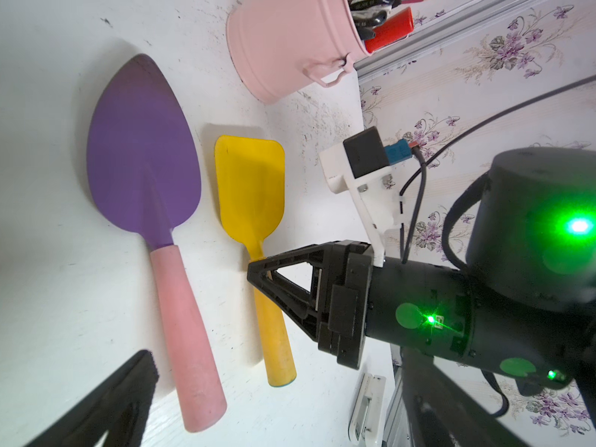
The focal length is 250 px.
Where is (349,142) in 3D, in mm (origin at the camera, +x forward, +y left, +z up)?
(187, -38, 57)

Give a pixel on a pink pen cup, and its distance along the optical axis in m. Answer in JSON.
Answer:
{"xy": [279, 51], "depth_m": 0.225}

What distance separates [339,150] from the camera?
0.620ft

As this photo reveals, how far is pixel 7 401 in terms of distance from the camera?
0.102 meters

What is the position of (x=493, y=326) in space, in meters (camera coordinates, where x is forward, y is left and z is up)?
(0.146, -0.108, -0.054)

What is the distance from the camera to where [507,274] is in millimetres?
133

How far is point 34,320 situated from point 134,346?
51 mm

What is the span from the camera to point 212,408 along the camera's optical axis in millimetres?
147

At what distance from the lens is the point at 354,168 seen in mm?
186

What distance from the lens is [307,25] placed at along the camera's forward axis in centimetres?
20.4

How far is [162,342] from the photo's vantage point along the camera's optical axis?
161 millimetres

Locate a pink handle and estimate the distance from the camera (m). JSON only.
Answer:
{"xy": [187, 339], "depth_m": 0.152}

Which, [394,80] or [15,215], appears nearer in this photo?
[15,215]

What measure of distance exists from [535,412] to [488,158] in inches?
20.42

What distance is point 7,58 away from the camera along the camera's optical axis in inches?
4.35

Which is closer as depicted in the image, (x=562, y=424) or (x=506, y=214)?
(x=506, y=214)

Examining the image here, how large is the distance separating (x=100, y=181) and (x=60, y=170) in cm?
1.8

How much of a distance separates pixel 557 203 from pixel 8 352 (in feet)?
0.820
